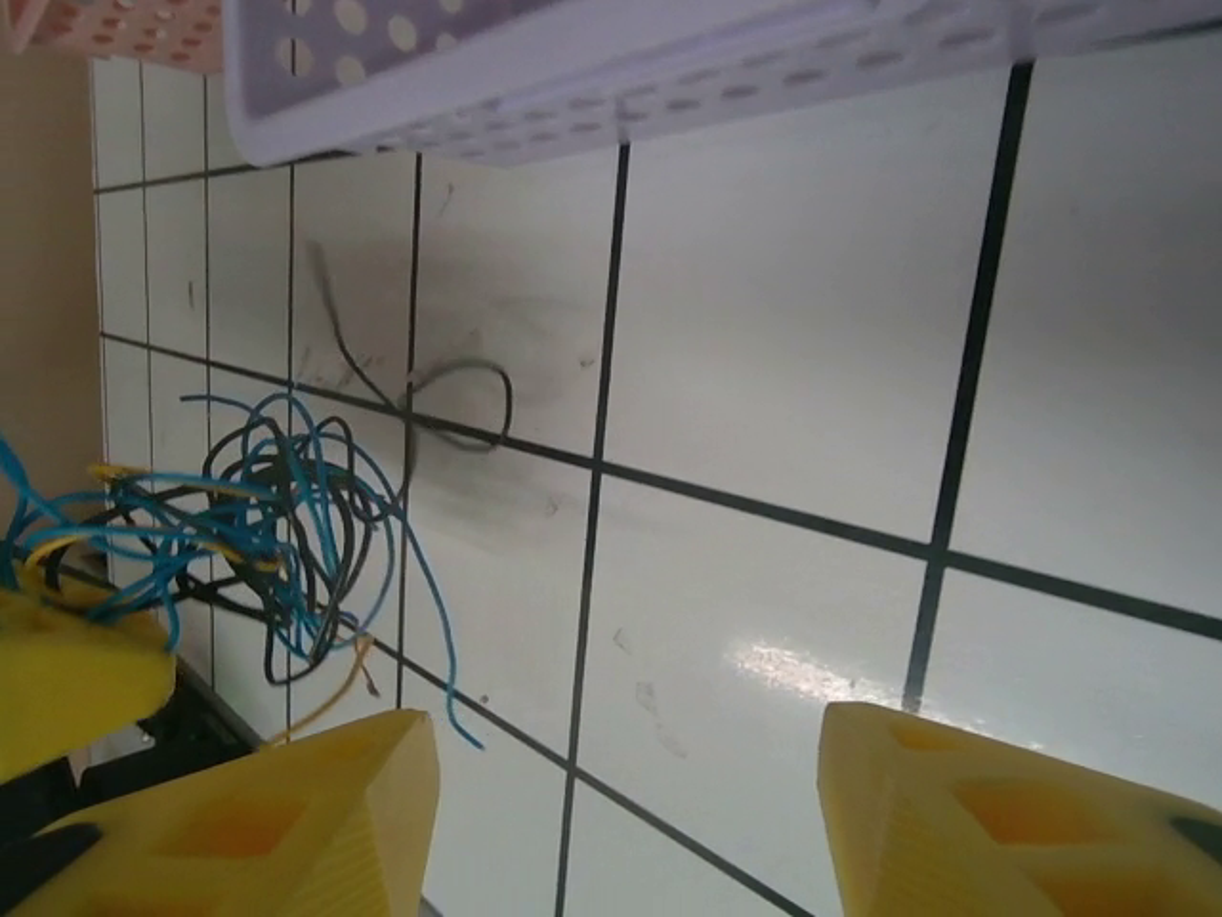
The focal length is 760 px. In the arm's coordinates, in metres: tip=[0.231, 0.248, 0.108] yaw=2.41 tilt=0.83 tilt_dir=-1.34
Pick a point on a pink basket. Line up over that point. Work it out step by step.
Pink basket: pixel (176, 33)
Going straight down, the gripper lands at: (921, 609)
Offset right in the picture ≈ -0.304 m
Offset up in the picture ≈ 0.223 m
Picture right, in the arm's axes = (cos(yaw), sin(yaw)) = (cos(2.41), sin(2.41)) = (-0.744, 0.668)
Picture up, in the arm's axes = (-sin(yaw), cos(yaw)) = (-0.668, -0.744)
Move = offset right × picture right + offset up × picture up = -0.304 × (-0.744, 0.668) + 0.223 × (-0.668, -0.744) = (0.077, -0.369) m
New position = tip + move = (0.231, 0.248) + (0.077, -0.369) = (0.308, -0.121) m
Length of the move = √(0.077² + (-0.369)²) = 0.377 m
Already lined up (within 0.02 m)? 0.377 ≥ 0.02, so no
